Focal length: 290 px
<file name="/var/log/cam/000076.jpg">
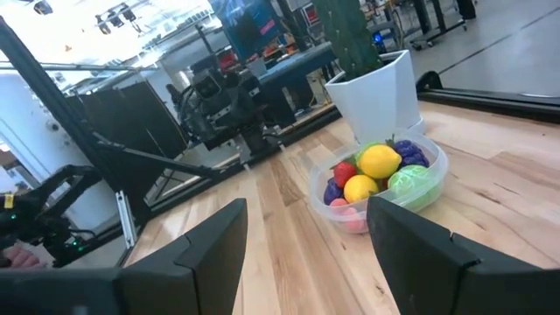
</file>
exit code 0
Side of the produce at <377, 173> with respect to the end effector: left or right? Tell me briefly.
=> Right, that's it.
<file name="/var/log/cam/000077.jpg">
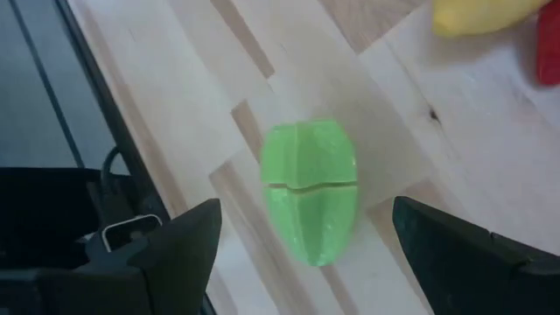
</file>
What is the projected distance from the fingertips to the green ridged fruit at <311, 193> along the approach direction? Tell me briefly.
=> Approx. 2.4 cm.
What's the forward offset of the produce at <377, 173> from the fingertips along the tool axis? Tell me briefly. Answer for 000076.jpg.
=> 23.0 cm.
